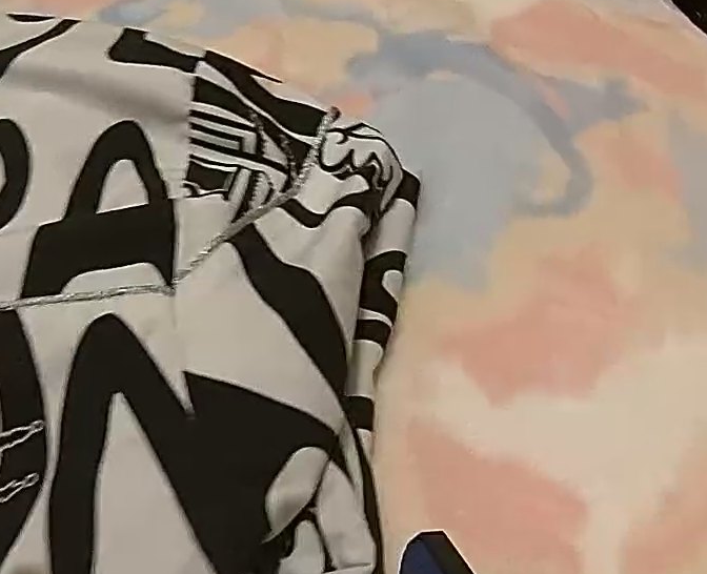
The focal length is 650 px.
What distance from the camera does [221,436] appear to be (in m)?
0.171

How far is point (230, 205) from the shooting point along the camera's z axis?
0.225 meters

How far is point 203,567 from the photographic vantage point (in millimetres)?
149

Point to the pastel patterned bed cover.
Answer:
[635,339]

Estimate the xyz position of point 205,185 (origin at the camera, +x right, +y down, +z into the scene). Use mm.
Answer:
(-53, -38, 230)

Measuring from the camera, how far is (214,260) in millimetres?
207

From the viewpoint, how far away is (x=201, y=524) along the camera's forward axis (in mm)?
155

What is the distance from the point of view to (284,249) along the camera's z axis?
0.702 feet

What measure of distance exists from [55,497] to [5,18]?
10.28 inches

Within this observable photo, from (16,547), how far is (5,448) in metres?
0.031

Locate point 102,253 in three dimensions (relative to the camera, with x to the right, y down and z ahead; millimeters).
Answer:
(-83, -12, 205)

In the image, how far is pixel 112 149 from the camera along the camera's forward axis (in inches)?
9.25

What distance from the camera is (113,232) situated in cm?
21.1

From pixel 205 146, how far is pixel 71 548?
0.515 ft
